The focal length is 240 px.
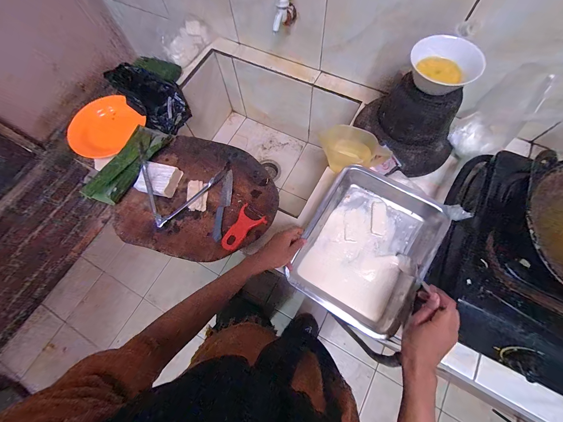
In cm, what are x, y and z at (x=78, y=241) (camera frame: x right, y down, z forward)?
(-110.0, 16.3, 129.8)

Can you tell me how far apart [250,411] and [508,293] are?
0.482m

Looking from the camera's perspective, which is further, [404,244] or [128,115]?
[128,115]

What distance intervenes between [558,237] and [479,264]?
134 mm

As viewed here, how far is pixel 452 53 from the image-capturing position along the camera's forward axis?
1.485 ft

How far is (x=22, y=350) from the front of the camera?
1.152 metres

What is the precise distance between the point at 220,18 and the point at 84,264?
1377mm

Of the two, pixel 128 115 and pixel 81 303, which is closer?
pixel 128 115

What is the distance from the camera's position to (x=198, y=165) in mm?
613

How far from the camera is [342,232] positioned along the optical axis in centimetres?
53.7

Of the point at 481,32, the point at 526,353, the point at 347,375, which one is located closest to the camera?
the point at 526,353

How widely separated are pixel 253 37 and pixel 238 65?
0.336 ft

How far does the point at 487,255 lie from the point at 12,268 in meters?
1.730

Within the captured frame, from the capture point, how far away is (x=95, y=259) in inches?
52.43

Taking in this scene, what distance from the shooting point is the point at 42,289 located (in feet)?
4.067

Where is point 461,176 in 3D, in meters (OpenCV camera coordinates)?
(0.394, -0.076, 0.524)

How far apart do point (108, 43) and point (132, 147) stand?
0.905 metres

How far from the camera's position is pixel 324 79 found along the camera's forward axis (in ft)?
2.416

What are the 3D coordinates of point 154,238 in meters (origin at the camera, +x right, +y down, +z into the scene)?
(-0.292, 0.063, 0.550)

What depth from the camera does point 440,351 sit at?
1.157 ft

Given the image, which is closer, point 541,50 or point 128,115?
point 541,50

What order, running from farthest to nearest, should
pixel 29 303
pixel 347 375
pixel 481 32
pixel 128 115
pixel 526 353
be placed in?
pixel 29 303, pixel 347 375, pixel 128 115, pixel 481 32, pixel 526 353

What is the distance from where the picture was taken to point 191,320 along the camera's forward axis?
388 mm
